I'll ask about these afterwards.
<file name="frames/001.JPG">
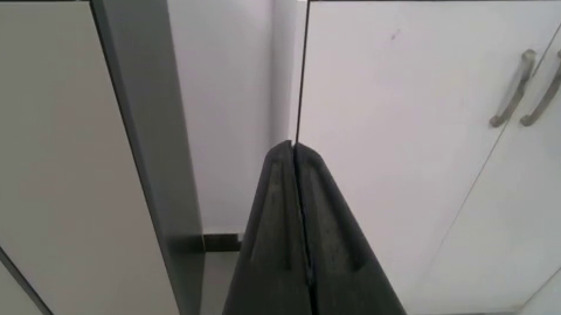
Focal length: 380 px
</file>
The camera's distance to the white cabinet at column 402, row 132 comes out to 40.9 centimeters.
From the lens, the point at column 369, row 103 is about 38.0 centimeters away.
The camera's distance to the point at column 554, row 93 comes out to 37.6 centimeters.
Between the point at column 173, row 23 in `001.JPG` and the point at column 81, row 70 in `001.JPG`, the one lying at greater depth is the point at column 173, row 23 in `001.JPG`.
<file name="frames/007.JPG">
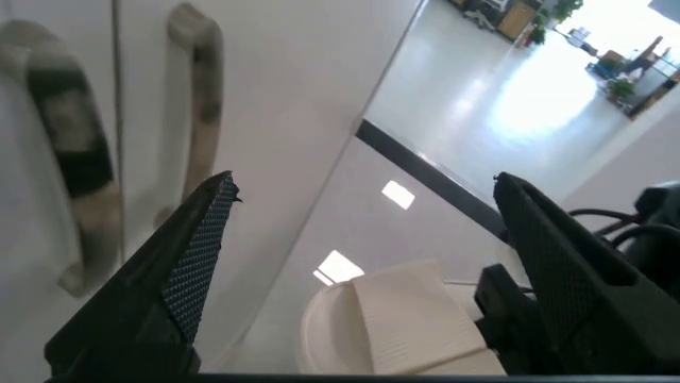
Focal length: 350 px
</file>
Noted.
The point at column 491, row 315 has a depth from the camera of 26.4 centimeters.
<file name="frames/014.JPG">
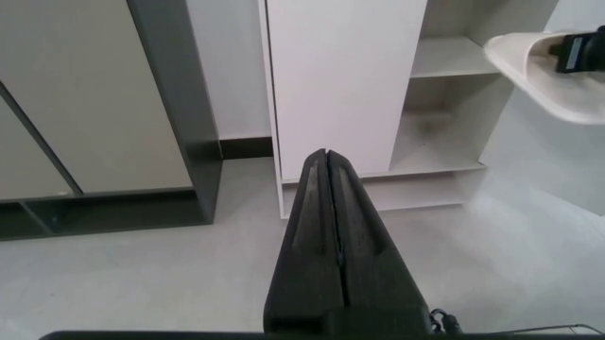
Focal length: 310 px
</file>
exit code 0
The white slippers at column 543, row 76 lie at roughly 32.2 centimeters from the camera.
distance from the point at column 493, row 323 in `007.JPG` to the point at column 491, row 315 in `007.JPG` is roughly 0.7 centimeters
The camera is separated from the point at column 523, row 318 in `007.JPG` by 24.2 centimeters.
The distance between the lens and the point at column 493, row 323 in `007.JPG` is 25.9 centimeters.
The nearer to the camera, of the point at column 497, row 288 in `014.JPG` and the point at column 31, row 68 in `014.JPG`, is the point at column 31, row 68 in `014.JPG`.
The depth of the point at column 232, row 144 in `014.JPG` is 85.2 centimeters.
